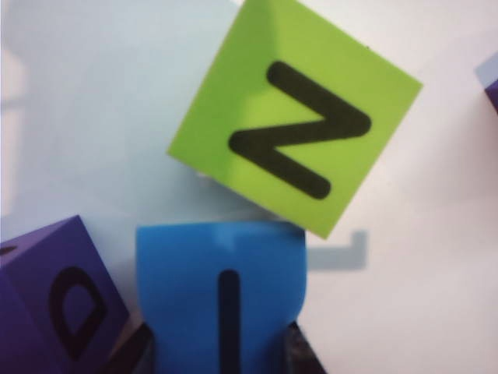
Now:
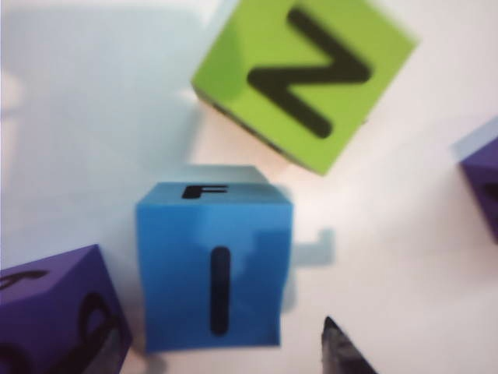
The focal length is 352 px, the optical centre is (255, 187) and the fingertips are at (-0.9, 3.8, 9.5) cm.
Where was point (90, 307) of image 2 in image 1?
[69, 283]
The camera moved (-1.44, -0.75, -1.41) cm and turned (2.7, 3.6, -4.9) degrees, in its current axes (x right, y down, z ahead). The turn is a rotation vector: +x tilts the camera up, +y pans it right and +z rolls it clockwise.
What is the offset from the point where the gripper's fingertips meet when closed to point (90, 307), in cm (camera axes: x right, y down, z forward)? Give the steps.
Match in image 1: (69, 283)
Lens distortion: small
Without the rotation = (69, 283) rotated by (-2.7, -3.6, 4.9) degrees = (28, 287)
Disparity in x = 28 - 90 = -62 px
Pixels from centre = 28 - 255 = -227 px
Depth = (focal length · move right - pixels from centre · move ahead) / disparity = (352 · (-1.44) - (-227) · (-1.41)) / (-62) = (-506.88 - 320.07) / (-62) = -826.95 / (-62) = 13.3 cm
Right of the camera = (x - centre x) · depth / focal length = (90 - 255) · 13.3 / 352 = -6.2 cm
Down from the camera = (y - centre y) · depth / focal length = (307 - 187) · 13.3 / 352 = 4.5 cm
Offset = (right, down, depth) - fingertips = (-6.2, 4.5, 13.3) - (-0.9, 3.8, 9.5) = (-5.3, 0.7, 3.8) cm
Between the fingers? no
